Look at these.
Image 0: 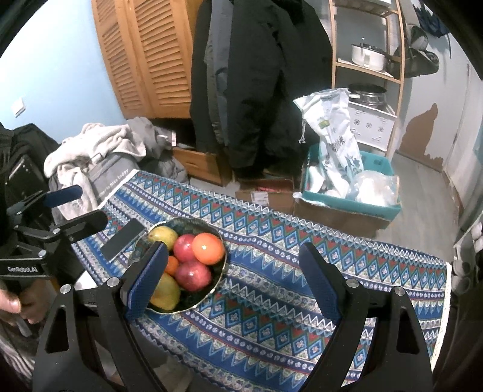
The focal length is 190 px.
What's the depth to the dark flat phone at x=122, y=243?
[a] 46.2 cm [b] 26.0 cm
a
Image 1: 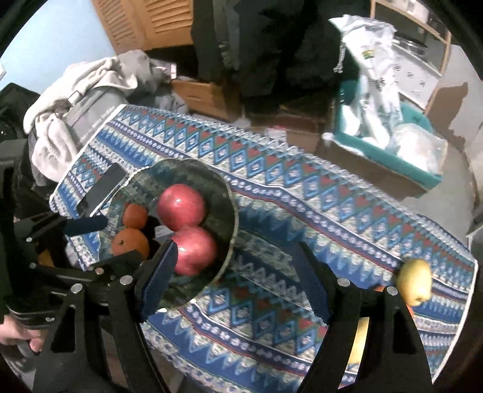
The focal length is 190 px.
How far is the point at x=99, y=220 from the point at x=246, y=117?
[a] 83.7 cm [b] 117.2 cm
a
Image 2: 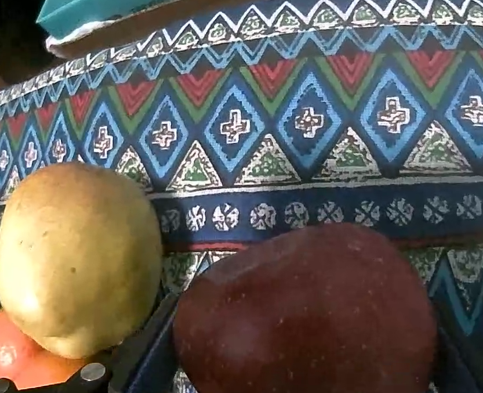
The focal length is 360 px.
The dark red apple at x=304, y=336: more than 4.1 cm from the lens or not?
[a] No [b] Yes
b
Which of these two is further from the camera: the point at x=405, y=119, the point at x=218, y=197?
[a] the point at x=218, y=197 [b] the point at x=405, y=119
a
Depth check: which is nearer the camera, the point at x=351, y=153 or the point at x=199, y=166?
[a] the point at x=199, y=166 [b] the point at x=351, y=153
b
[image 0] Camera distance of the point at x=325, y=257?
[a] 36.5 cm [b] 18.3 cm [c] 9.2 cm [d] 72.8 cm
a
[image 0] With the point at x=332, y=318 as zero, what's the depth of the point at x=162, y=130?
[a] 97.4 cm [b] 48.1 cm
a
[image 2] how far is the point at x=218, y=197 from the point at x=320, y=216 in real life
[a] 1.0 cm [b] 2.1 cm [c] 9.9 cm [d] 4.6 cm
d
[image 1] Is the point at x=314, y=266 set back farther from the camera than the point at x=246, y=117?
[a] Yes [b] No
b
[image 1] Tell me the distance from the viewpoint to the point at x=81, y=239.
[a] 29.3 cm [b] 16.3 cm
a
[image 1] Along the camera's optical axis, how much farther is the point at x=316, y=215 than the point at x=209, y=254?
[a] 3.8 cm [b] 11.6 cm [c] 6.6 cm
a
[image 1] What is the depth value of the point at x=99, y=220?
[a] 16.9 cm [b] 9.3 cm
a
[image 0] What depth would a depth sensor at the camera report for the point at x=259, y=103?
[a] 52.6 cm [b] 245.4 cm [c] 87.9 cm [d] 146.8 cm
a
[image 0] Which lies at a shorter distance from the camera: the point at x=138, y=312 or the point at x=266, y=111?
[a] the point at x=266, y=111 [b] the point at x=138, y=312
b
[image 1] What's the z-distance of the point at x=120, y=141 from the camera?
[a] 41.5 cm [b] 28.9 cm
a
